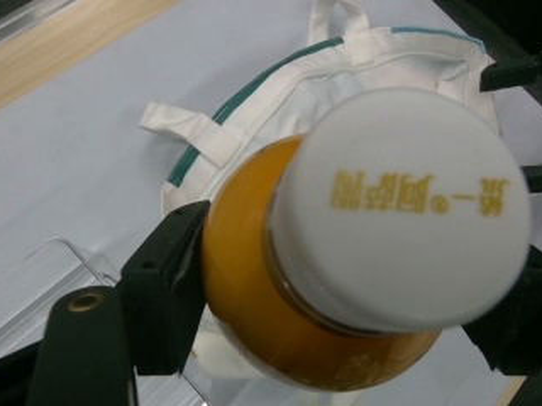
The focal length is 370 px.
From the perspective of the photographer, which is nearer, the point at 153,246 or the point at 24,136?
the point at 153,246

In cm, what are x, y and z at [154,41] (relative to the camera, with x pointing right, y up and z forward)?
(-11.5, 16.1, 37.1)

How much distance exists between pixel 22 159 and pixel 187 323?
0.325 meters

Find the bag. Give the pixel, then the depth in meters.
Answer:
(283, 102), 0.267 meters

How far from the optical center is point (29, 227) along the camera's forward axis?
31.5cm

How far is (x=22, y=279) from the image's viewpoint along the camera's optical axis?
0.995 ft

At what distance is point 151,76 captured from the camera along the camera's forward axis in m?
0.361

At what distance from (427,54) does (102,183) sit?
0.325 m

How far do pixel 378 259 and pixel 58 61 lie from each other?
1.388ft

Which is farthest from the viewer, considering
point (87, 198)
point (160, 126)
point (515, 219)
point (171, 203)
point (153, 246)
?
point (87, 198)

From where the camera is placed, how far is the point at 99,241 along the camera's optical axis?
319 millimetres

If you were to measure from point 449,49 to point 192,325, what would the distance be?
0.353 metres

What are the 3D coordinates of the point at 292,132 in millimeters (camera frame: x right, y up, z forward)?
(15, 48, 251)

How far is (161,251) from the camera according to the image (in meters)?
0.076

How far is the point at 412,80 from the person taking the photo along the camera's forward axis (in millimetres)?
356

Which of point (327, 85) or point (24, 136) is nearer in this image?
point (327, 85)

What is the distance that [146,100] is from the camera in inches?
13.96

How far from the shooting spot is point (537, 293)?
0.068m

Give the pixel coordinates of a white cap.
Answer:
(400,207)
